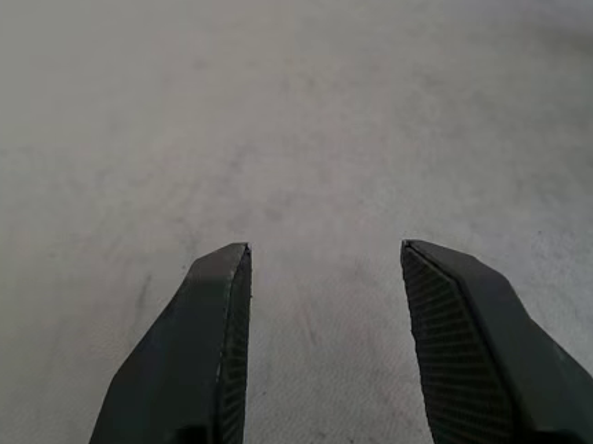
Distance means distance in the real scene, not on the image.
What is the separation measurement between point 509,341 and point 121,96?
0.133m

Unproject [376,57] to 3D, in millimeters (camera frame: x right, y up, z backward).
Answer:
(27, 57, -188)

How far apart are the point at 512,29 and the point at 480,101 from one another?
0.048 m

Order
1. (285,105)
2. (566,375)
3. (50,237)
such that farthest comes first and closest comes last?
(285,105), (50,237), (566,375)

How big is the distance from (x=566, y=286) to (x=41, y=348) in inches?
4.82

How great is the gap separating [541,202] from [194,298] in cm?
11.1

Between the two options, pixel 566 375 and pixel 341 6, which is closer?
pixel 566 375

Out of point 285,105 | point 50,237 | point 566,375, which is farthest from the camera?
point 285,105

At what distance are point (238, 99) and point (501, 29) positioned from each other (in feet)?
0.352

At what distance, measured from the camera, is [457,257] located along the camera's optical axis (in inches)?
3.75

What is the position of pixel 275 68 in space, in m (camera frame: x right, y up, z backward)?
(-0.007, 0.051, -0.179)

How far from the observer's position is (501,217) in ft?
0.486

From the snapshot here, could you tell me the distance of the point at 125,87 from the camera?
0.541 feet

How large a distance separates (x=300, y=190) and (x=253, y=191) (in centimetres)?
1.3

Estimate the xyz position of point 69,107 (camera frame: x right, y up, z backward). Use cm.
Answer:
(-6.7, 3.4, -15.7)

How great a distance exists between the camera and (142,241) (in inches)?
5.20

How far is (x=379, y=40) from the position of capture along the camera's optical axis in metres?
0.194

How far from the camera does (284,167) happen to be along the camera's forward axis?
5.99 inches

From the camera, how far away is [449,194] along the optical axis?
152 millimetres

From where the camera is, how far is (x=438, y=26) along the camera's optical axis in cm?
20.2

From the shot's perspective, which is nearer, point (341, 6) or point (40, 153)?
point (40, 153)

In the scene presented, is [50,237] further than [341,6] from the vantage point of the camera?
No

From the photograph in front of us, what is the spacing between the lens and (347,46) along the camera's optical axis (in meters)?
0.190
